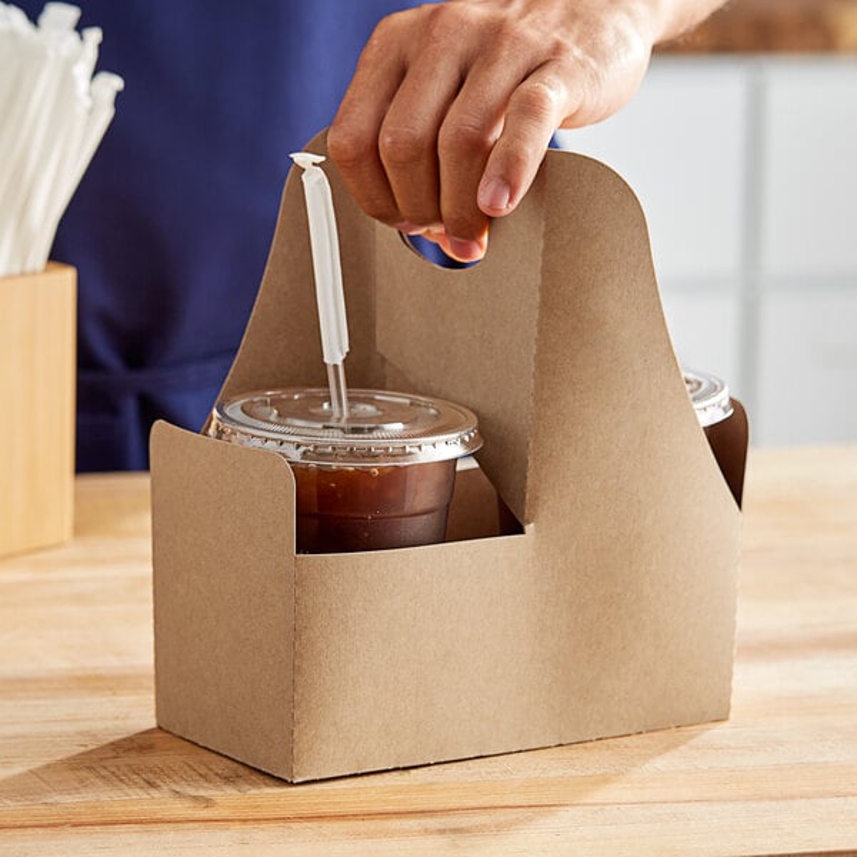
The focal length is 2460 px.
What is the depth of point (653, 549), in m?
0.889
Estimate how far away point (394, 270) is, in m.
0.949
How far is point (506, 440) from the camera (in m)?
0.880
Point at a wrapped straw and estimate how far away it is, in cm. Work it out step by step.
Pixel: (327, 280)
Edge pixels: (310, 152), (344, 420)
Size in pixels = √((344 − 310)² + (420 − 152)²) = 270 px
Actual size ≈ 9.8 cm
Depth = focal length × actual size ÷ size in pixels = 2460 × 9.8 ÷ 270 = 89.3 cm
